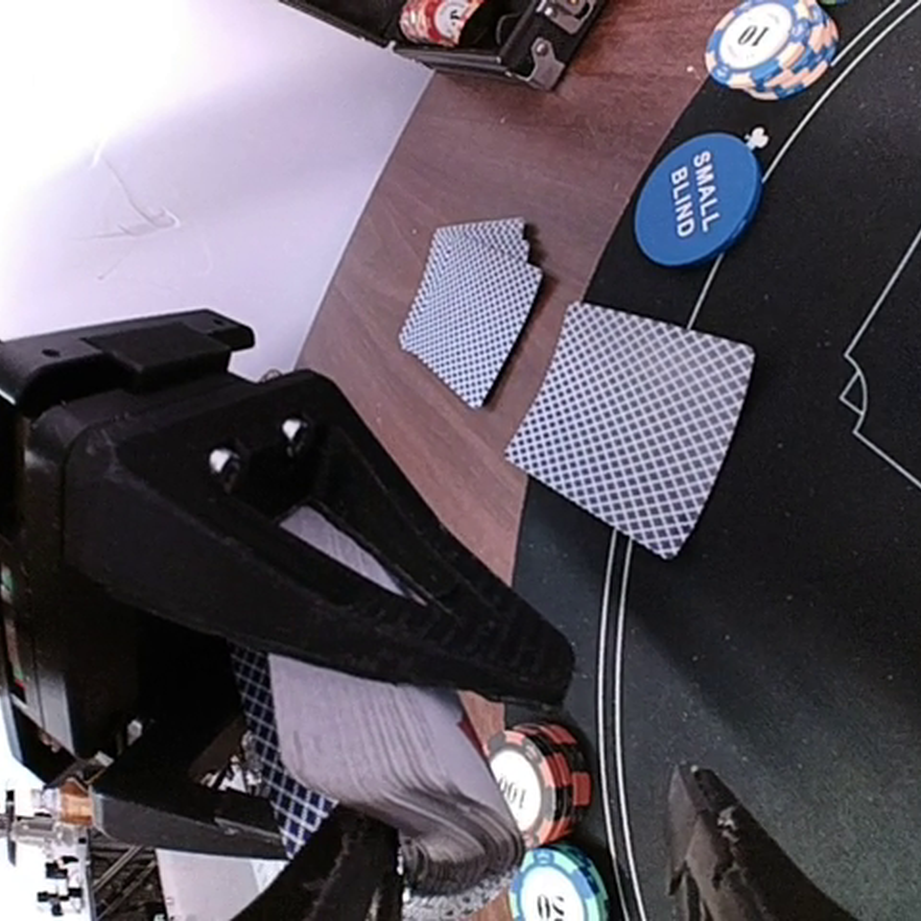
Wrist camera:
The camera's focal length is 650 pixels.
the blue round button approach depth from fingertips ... 143 mm
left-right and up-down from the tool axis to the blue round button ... right: 52 mm, up: 84 mm
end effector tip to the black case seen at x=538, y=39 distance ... 301 mm
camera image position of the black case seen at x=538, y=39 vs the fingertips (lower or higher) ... higher
